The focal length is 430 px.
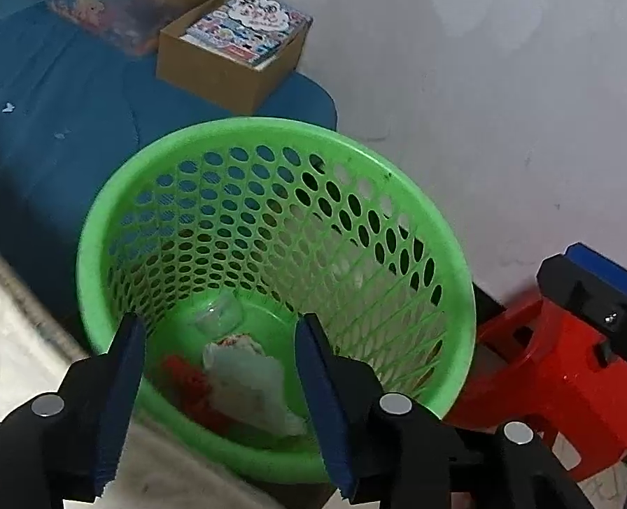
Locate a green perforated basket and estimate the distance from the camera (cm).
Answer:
(274, 154), 35.5 cm

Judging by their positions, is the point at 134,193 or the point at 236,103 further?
the point at 236,103

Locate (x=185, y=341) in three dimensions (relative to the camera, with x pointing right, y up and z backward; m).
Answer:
(-0.136, -0.096, -0.446)

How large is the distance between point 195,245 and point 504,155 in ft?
2.21

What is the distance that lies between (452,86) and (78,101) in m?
0.70

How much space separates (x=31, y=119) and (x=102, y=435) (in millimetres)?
720

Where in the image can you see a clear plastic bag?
(253, 384)

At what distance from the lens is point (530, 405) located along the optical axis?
1.938 feet

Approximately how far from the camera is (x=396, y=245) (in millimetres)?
369

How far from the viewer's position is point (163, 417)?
18.9 cm

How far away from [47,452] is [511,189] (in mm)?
921

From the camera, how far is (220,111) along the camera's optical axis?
0.74 m

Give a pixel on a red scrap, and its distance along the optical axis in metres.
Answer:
(190,381), 0.387 metres

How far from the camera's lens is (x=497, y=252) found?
94.1 cm

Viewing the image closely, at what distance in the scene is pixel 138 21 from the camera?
2.285 feet

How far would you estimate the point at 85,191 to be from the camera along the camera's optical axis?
21.74 inches

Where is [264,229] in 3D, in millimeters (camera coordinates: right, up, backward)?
(-48, 25, -425)

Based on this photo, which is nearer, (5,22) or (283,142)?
(283,142)

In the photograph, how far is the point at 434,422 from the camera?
0.267 ft

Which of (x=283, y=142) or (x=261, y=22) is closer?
(x=283, y=142)
